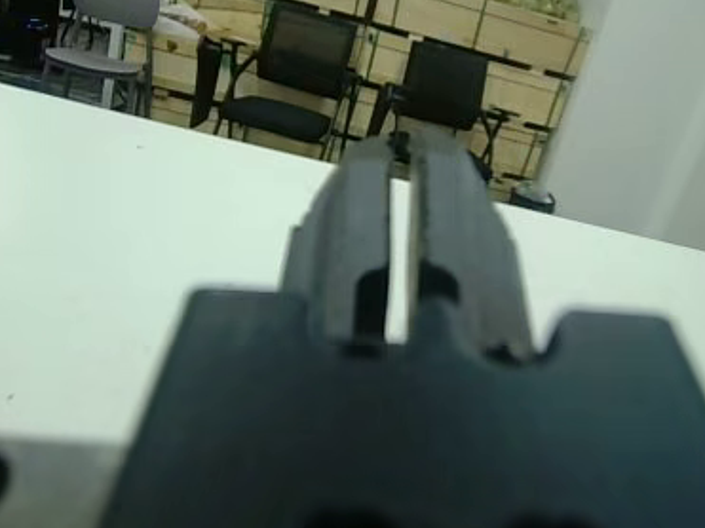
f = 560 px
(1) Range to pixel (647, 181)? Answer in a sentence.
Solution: It's 242 centimetres away.
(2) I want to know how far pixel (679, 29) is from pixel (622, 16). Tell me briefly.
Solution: About 24 centimetres apart.
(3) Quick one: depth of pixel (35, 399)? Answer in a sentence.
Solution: It's 23 centimetres away.
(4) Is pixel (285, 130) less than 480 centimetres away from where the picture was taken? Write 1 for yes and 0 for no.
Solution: 1
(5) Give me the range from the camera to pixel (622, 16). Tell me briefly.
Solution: Approximately 218 centimetres.
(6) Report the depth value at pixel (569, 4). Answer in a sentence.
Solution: It's roughly 244 centimetres from the lens.
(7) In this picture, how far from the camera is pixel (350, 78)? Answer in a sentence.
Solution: I'd estimate 245 centimetres.
